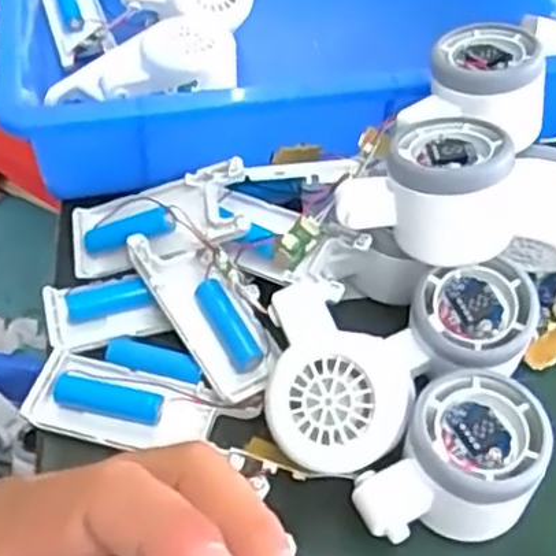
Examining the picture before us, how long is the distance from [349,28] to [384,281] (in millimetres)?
324

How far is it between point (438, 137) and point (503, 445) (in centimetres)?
14.5

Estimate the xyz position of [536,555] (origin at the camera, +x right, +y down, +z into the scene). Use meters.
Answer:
(0.114, 0.122, 0.371)

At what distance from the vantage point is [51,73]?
546 millimetres

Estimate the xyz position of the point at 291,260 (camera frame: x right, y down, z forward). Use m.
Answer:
(0.007, -0.009, 0.428)

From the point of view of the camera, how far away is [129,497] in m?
0.214

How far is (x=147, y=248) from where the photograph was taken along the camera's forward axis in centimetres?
43.1

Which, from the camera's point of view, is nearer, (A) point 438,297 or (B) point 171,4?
(A) point 438,297

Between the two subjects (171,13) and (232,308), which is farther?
(171,13)

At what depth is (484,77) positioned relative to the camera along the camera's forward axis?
0.403 meters

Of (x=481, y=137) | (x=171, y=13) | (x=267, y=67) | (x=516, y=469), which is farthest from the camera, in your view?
(x=267, y=67)

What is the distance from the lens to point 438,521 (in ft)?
1.199

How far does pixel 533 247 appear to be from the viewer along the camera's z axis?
1.429 ft

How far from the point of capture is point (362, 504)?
0.354 metres

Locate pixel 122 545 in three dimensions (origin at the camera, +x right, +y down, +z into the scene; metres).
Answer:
(-0.037, 0.064, 0.211)

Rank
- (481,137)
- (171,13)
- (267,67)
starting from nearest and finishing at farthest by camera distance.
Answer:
1. (481,137)
2. (171,13)
3. (267,67)

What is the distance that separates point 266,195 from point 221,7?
0.160 meters

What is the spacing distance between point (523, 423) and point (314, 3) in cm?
44.2

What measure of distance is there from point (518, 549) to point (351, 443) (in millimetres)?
96

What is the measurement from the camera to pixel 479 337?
1.268 ft

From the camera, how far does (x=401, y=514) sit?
1.152 ft

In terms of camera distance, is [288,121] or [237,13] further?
[237,13]

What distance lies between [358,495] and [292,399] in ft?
0.159
